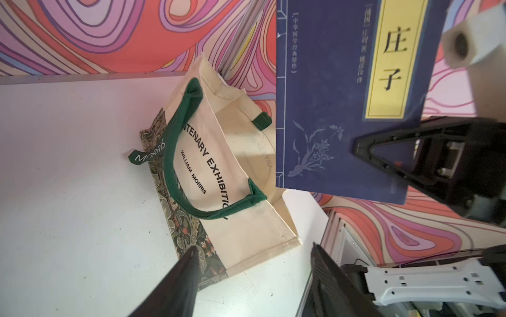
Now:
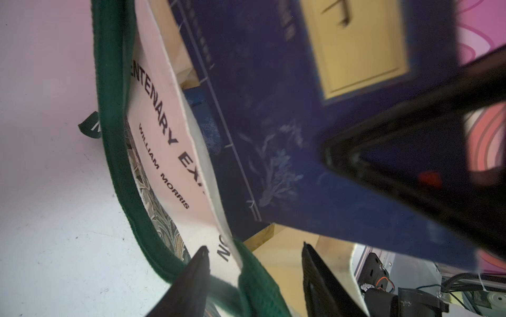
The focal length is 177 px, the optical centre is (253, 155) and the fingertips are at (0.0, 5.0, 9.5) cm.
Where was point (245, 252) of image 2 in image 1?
[252, 183]
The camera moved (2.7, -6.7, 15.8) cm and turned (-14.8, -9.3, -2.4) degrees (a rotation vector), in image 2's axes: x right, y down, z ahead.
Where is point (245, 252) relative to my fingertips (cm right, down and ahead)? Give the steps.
Match in image 1: (252, 183)
Lens distortion: small
With the camera's turn undone = (252, 183) rotated by (14.8, 9.3, 2.4) degrees = (281, 138)
Parallax in y = 138 - 252 = -114 px
Pixels from centre = 138 - 155 = -17 px
Depth = (focal length * move down - pixels from centre * move ahead) / parallax = (177 * (-6.7) - (-17) * 15.8) / (-114) = (-1185.9 - (-268.6)) / (-114) = -917.3 / (-114) = 8.0 cm
Right of the camera ≈ -0.4 cm
Down from the camera ≈ 4.1 cm
Offset = (right, down, depth) - fingertips = (-0.4, 4.1, 8.0) - (0.0, 5.0, 9.5) = (-0.4, -0.9, -1.5) cm
Would the fingertips close on that exact spot? maybe
